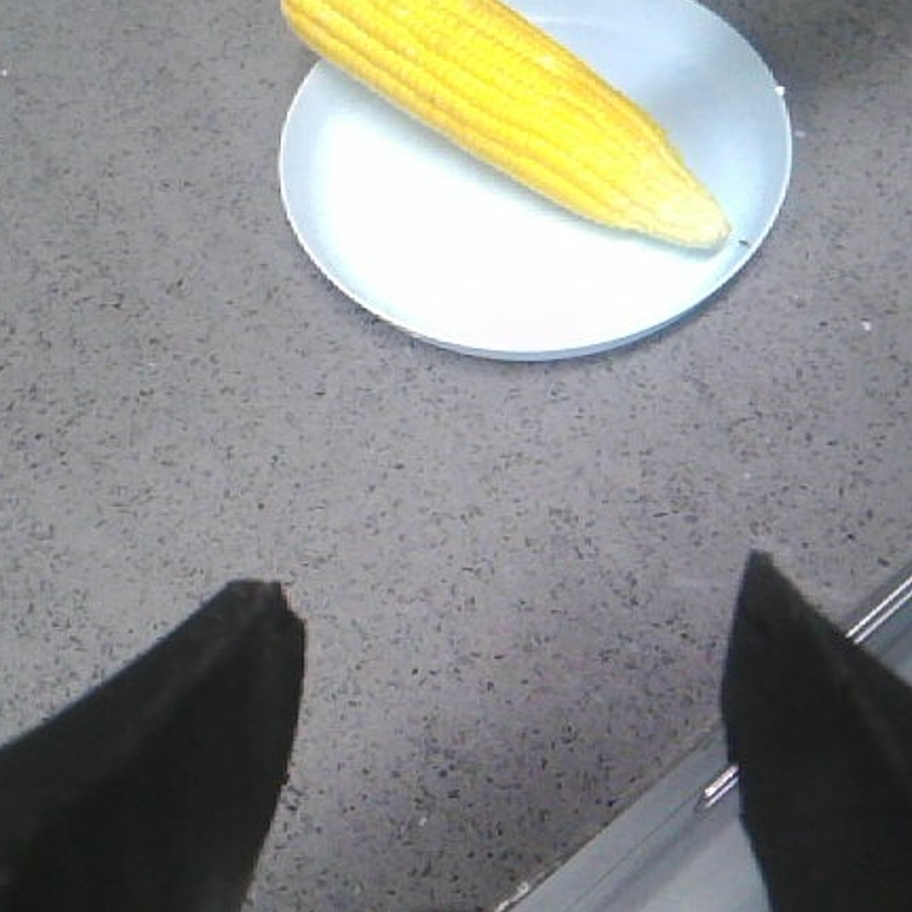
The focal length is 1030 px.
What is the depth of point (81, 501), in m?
0.333
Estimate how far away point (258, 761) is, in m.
0.106
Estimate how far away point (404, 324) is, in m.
0.333
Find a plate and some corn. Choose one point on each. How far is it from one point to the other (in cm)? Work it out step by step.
Plate: at (461, 256), depth ≈ 36.8 cm
Corn: at (433, 43), depth ≈ 35.1 cm
Difference in the image plane ≈ 7.0 cm
Depth difference = 36.8 - 35.1 = 1.7 cm
Distance = √(difference in the image plane² + depth difference²) = √(7.0² + 1.7²) = 7.2 cm
